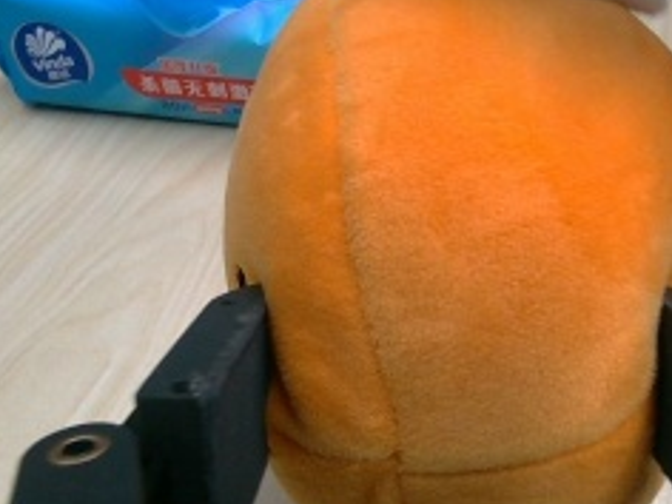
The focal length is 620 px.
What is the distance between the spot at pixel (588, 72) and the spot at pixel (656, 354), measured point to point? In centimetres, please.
Approx. 4.2 centimetres
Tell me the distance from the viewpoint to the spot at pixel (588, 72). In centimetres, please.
Approx. 8.8 centimetres
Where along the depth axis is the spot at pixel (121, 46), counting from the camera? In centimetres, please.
Approx. 26.7 centimetres
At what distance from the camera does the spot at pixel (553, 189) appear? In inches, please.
Approx. 3.1 inches
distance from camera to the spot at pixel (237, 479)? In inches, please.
Approx. 3.0 inches
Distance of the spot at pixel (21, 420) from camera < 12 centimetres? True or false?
False
